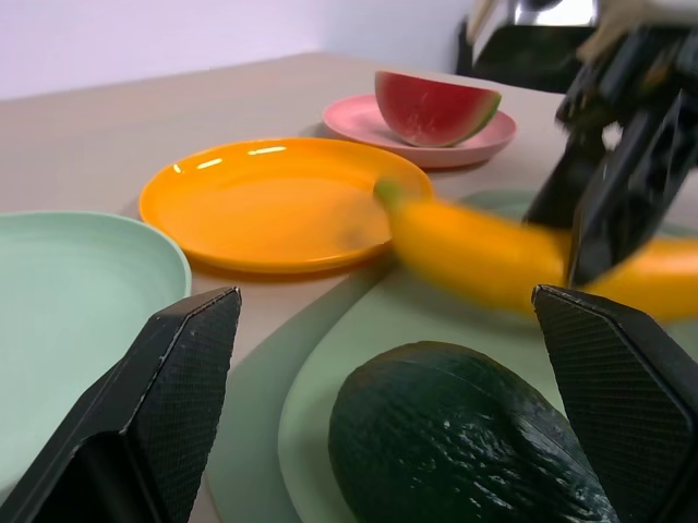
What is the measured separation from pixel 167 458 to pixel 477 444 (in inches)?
2.29

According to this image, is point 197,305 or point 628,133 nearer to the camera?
point 197,305

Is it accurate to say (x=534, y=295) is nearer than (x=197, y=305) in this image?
No

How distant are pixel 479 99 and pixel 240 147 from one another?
0.198 metres

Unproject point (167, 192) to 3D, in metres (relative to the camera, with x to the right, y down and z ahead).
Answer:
(-0.121, -0.048, 0.285)

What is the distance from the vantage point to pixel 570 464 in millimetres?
82

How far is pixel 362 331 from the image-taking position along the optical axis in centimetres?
17.7

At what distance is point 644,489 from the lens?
6.5 centimetres

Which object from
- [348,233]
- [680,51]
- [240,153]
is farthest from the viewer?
[240,153]

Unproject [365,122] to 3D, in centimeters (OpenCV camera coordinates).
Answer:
(1.8, -14.6, 44.3)

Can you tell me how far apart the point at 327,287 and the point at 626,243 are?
12.6 centimetres

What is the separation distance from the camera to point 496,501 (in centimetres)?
8.1

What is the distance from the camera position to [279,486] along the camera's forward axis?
12.1cm

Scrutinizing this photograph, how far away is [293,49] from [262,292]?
75.3 centimetres

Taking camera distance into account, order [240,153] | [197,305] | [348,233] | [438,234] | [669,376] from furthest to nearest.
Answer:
[240,153]
[348,233]
[438,234]
[197,305]
[669,376]

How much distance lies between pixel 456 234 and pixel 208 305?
0.120 metres

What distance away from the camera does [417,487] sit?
8.8 cm

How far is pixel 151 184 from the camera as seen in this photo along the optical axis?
27.5 cm

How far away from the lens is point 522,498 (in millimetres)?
80

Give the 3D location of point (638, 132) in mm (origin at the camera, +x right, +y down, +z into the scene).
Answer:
(92, -42, 135)

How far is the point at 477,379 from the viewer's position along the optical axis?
9.4 centimetres

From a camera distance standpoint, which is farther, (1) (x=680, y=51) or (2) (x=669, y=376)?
(1) (x=680, y=51)

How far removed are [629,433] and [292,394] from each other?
3.98 inches
